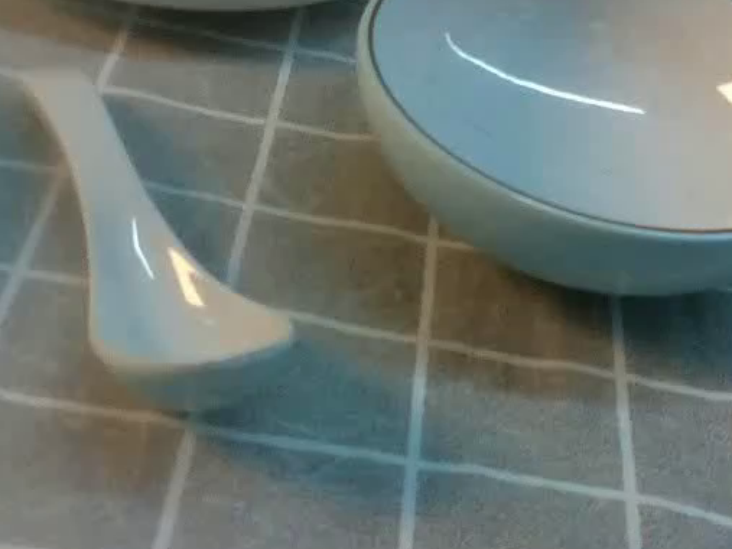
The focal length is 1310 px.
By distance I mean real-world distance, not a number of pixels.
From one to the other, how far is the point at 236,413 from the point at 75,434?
35 millimetres

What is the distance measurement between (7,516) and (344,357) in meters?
0.086

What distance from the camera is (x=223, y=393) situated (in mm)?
279

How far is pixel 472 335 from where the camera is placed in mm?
319

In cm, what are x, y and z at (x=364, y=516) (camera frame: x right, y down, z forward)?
(0.0, 5.1, 27.2)

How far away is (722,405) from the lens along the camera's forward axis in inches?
12.34

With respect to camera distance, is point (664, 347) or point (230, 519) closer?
point (230, 519)

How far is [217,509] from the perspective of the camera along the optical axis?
0.268 m

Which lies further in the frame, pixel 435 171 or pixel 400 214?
pixel 400 214

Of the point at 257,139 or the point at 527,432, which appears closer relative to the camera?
the point at 527,432

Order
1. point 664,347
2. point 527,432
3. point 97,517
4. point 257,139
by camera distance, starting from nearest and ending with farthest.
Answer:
point 97,517
point 527,432
point 664,347
point 257,139

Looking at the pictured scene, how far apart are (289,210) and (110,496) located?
10.4 cm

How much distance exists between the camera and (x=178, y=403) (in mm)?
280

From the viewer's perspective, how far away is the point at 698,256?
0.956ft

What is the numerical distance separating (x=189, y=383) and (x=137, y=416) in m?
0.019

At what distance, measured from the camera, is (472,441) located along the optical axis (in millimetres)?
292

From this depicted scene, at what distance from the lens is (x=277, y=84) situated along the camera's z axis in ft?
1.267

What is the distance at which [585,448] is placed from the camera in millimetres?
296

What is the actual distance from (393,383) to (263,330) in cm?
4.1

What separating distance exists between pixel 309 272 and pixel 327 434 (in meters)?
0.054

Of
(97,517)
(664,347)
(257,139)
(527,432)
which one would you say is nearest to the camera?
(97,517)

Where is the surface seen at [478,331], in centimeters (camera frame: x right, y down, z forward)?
(2.8, 1.4, 32.1)

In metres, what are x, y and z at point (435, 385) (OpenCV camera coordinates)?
(0.016, 0.026, 0.304)
